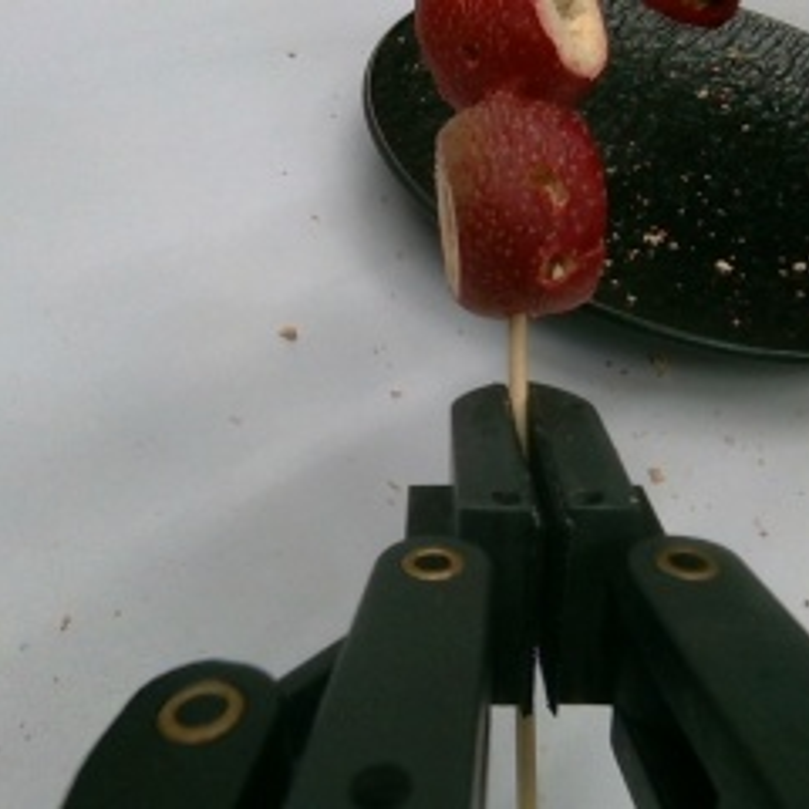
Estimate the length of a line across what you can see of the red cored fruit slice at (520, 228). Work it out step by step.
Real size ~ 2.5 cm
Edges: (520, 99), (520, 311)
Apparent size = 311 - 99 = 212 px
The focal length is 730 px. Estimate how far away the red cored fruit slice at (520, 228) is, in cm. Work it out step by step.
Depth = focal length * real size / apparent size = 730 * 2.5 / 212 = 8.6 cm
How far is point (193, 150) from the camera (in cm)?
22.9
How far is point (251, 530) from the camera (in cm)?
15.0
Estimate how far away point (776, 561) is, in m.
0.16
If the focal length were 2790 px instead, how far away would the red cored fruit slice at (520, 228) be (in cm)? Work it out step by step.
Depth = focal length * real size / apparent size = 2790 * 2.5 / 212 = 32.9 cm
